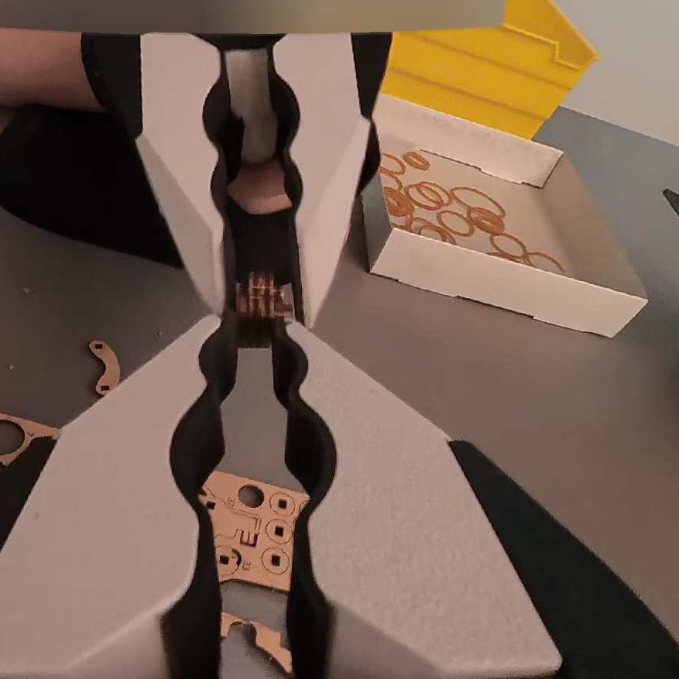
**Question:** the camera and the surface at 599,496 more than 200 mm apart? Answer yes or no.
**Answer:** yes

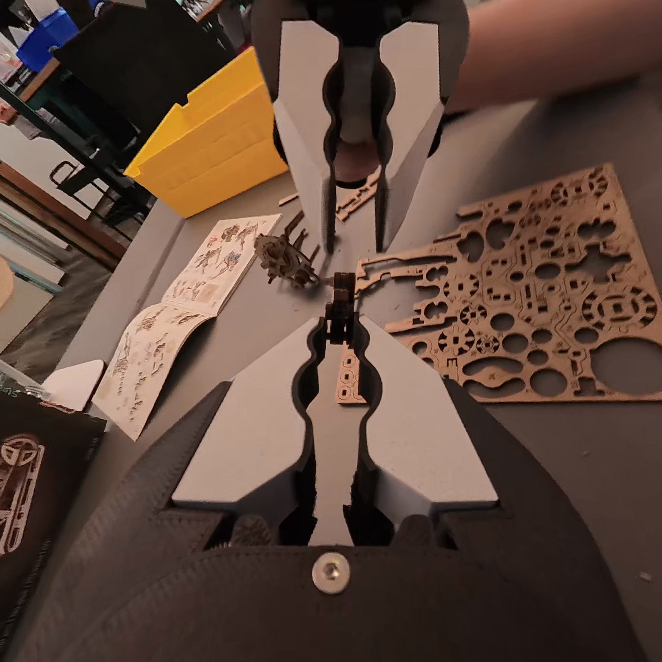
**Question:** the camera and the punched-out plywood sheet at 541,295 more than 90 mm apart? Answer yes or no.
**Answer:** yes

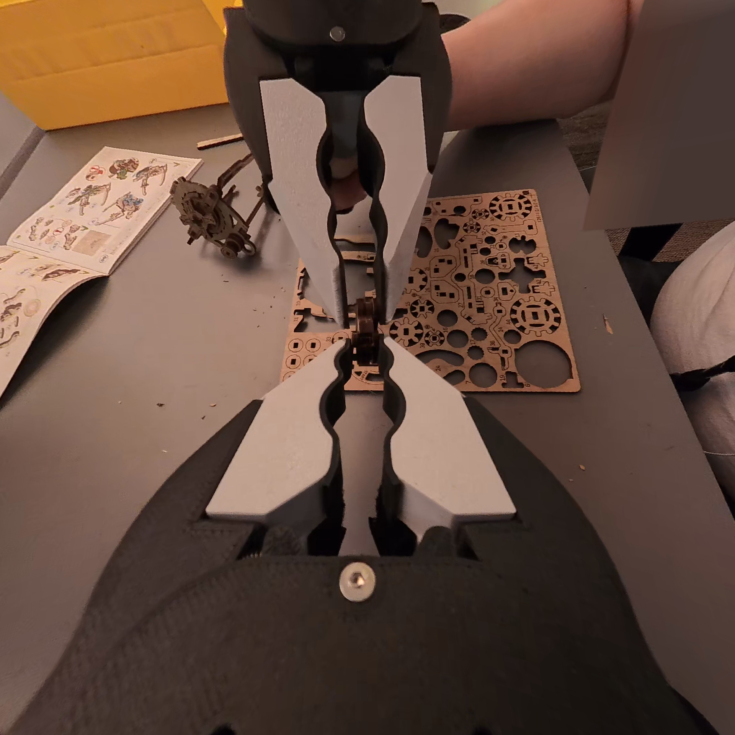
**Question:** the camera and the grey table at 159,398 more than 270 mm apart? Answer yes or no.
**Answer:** no

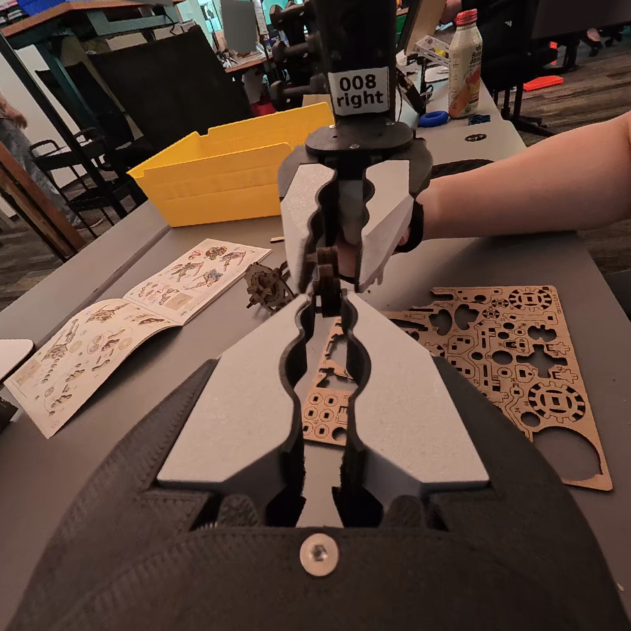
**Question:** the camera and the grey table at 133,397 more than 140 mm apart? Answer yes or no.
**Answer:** yes

